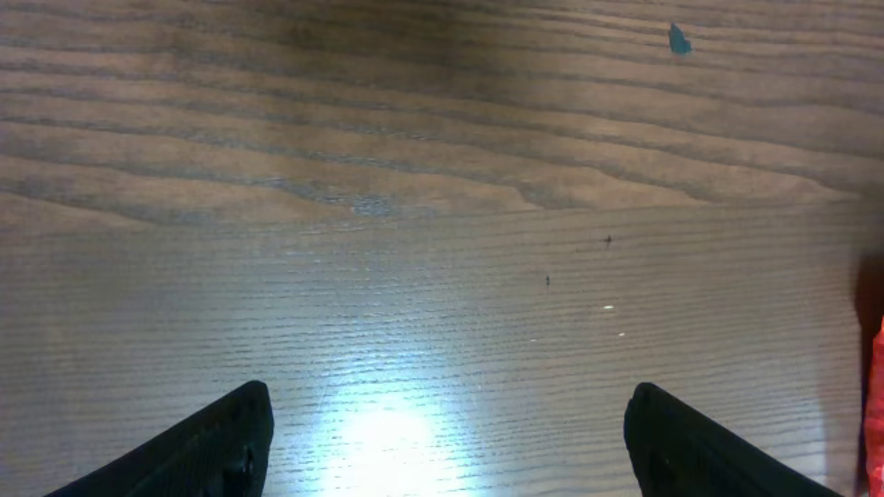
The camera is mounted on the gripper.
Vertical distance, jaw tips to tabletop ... 121 millimeters
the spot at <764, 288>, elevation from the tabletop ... 0 millimeters
